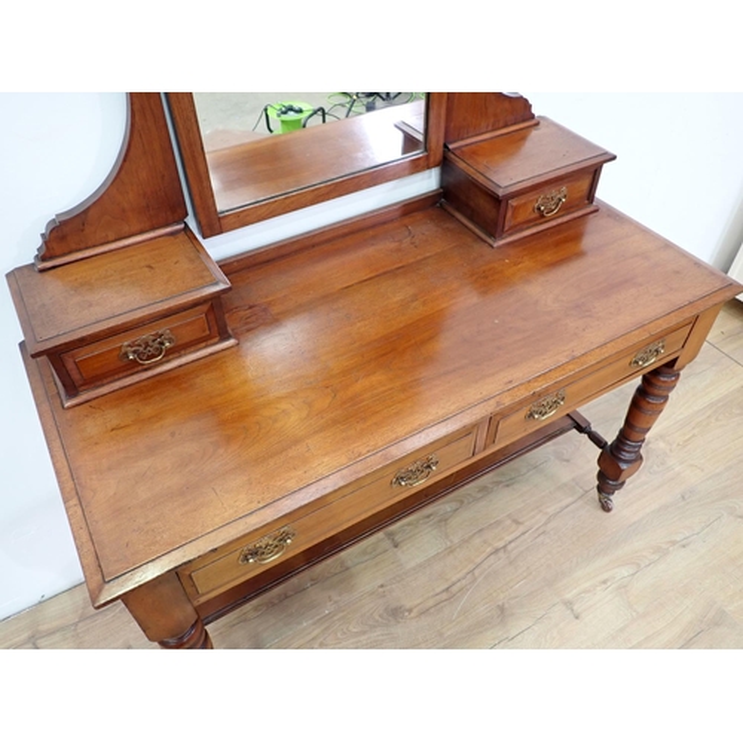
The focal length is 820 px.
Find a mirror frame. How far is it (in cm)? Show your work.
Position in the image: (300, 196)
Edge pixels: (187, 179), (440, 158)
Size in pixels = sqrt((440 - 187)^2 + (179 - 158)^2) = 254 px
True size ≈ 40.4 cm
Depth = focal length * true size / size in pixels = 820 * 40.4 / 254 = 130.4 cm
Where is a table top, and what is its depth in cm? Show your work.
Position in the image: (348, 376)
Edge pixels: (69, 495), (663, 239)
Size in pixels = sqrt((663 - 69)^2 + (495 - 239)^2) = 647 px
True size ≈ 96.3 cm
Depth = focal length * true size / size in pixels = 820 * 96.3 / 647 = 122.0 cm
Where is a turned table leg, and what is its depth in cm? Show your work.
Position in the image: (633, 433)
Edge pixels: (599, 503), (667, 366)
Size in pixels = sqrt((667 - 599)^2 + (503 - 366)^2) = 153 px
True size ≈ 30.8 cm
Depth = focal length * true size / size in pixels = 820 * 30.8 / 153 = 165.1 cm
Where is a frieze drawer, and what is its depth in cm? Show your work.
Position in the image: (326, 517)
Edge pixels: (186, 589), (474, 440)
Size in pixels = sqrt((474 - 186)^2 + (589 - 440)^2) = 324 px
True size ≈ 46.3 cm
Depth = focal length * true size / size in pixels = 820 * 46.3 / 324 = 117.2 cm
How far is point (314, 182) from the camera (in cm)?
135.3
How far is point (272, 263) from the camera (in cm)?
139.5
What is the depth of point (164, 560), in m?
1.02
